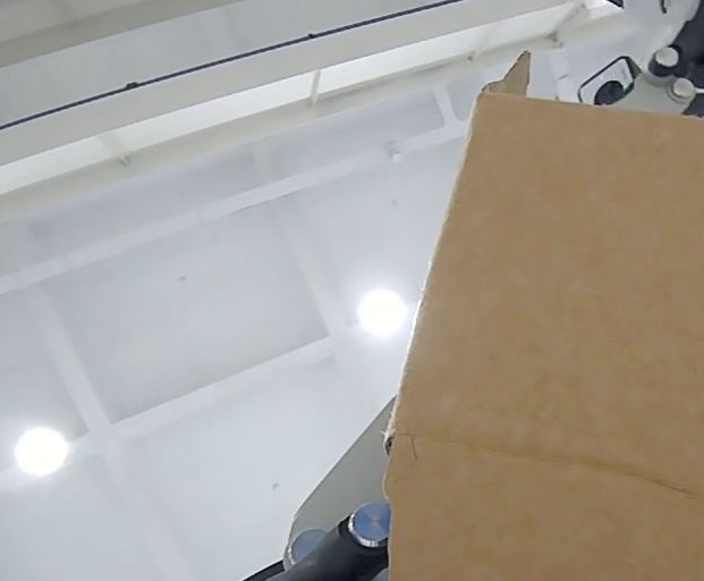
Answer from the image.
<question>Is the spot at (281, 78) further away from the camera than the spot at (259, 371)?</question>
<answer>No.</answer>
<question>Is the spot at (140, 109) further away from the camera than the spot at (298, 297)?</question>
<answer>No.</answer>
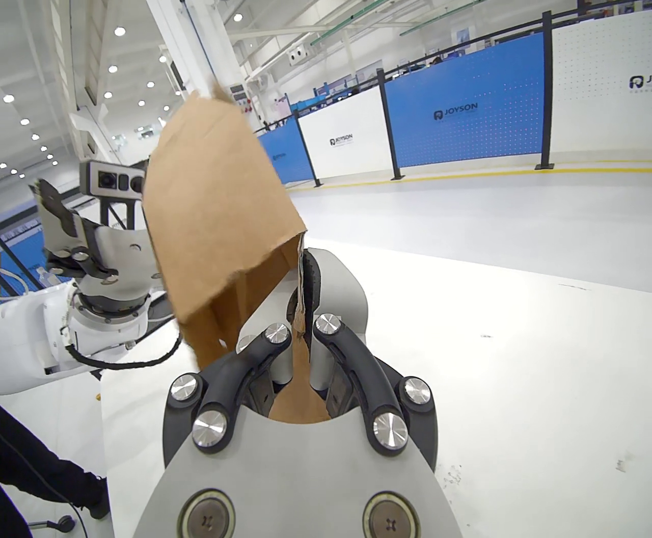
<question>Is the spot at (511, 220) further away from the camera than the spot at (449, 65)?</question>
<answer>No.</answer>
<question>Is the spot at (281, 55) further away from the camera than the spot at (458, 156)?</question>
<answer>Yes.</answer>
